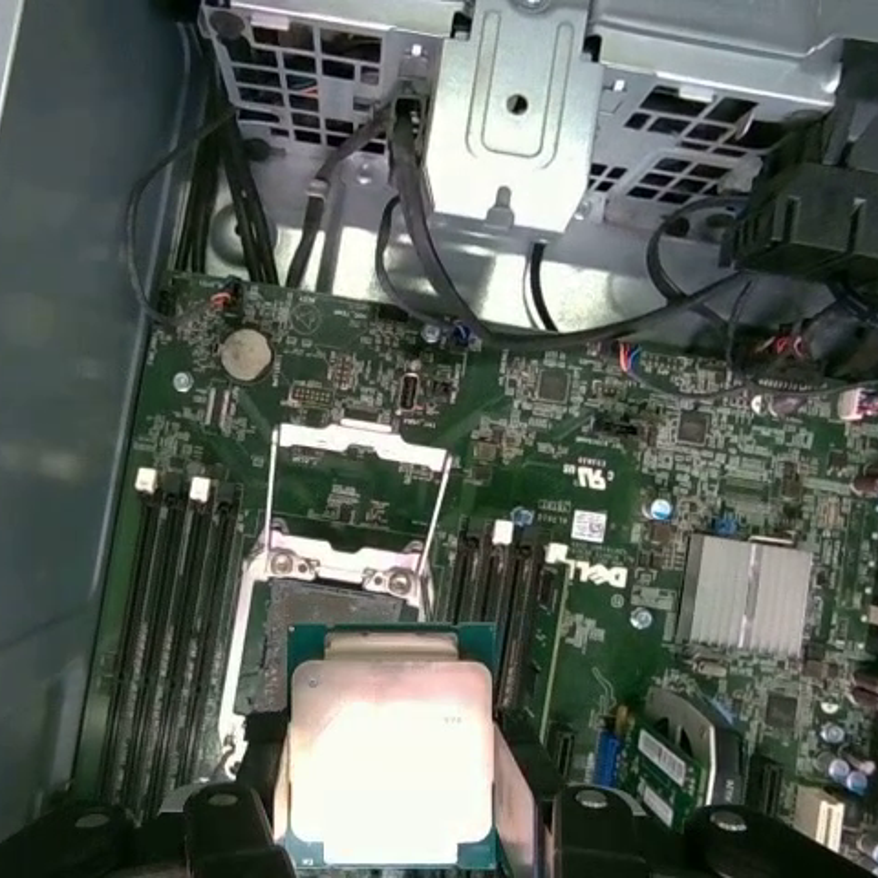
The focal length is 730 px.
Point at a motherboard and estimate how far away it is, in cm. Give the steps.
Position in the image: (668, 553)
Edges: (114, 536), (864, 651)
Span in the image = √((864 − 114)² + (651 − 536)²) = 759 px
Actual span ≈ 30.1 cm
Depth = focal length × actual span / span in the image = 730 × 30.1 / 759 = 28.9 cm
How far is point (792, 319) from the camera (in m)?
0.289
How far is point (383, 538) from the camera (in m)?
0.287
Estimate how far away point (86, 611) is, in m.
0.275
